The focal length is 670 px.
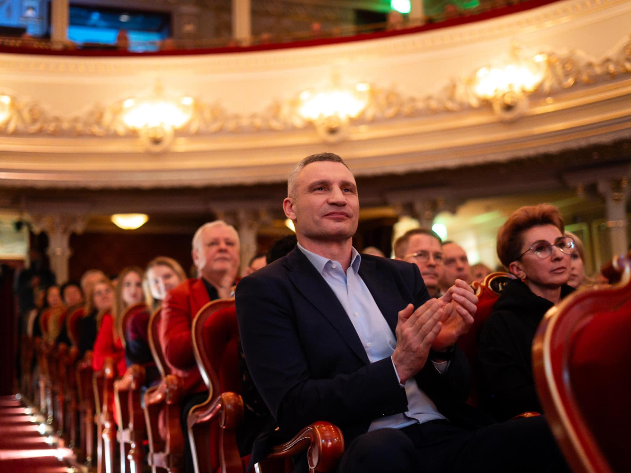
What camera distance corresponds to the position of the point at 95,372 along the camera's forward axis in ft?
13.6

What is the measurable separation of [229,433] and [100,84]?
9315mm

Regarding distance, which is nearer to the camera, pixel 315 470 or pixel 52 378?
pixel 315 470

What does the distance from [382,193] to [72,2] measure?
6884mm

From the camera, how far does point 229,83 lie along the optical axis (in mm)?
10276

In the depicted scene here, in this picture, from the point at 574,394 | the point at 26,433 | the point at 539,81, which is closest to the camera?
the point at 574,394

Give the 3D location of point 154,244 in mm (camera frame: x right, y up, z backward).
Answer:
(-3078, -163, -12825)

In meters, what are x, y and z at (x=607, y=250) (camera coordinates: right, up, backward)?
(4.30, -0.21, -9.73)

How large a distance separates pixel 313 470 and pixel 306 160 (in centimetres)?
81

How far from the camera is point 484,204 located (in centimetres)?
1032

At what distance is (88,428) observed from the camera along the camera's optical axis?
14.2 feet

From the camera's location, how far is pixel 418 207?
31.3 feet

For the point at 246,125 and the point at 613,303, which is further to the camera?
the point at 246,125

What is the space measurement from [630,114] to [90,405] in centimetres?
637

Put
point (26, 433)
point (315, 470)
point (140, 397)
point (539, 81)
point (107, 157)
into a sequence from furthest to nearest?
point (107, 157)
point (539, 81)
point (26, 433)
point (140, 397)
point (315, 470)

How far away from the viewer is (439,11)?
11.8 metres

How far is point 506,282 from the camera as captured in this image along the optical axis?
2.46m

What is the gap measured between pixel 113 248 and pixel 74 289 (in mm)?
5588

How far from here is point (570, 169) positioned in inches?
340

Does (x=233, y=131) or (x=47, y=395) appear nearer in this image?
(x=47, y=395)

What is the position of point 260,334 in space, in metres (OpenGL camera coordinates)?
(-0.13, -0.24, -1.60)

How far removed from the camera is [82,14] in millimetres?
12316

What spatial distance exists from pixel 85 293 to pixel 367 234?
650cm
